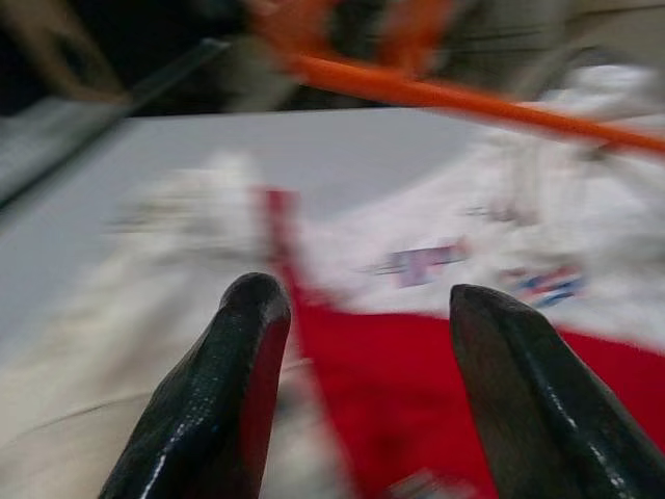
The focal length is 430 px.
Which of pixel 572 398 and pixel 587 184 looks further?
pixel 587 184

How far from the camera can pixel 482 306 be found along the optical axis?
8.5cm

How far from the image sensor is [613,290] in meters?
0.246

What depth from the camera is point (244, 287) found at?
0.087 metres

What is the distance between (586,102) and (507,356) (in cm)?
34.5

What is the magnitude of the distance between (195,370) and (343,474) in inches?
6.18

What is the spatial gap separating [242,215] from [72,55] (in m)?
0.780

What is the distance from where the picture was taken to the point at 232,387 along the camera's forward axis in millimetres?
62

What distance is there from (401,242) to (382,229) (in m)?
0.022

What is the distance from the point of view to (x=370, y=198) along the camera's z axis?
0.378m

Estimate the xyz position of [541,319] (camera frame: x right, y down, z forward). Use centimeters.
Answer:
(3.7, 1.3, 7.6)

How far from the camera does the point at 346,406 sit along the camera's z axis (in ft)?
0.708

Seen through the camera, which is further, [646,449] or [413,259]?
[413,259]

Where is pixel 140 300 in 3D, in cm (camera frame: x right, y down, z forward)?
(-9.7, 2.6, 21.2)

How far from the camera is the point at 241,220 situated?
0.953 feet

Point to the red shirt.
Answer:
[416,395]

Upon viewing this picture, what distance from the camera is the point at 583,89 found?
0.347 meters

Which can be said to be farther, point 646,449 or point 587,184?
point 587,184
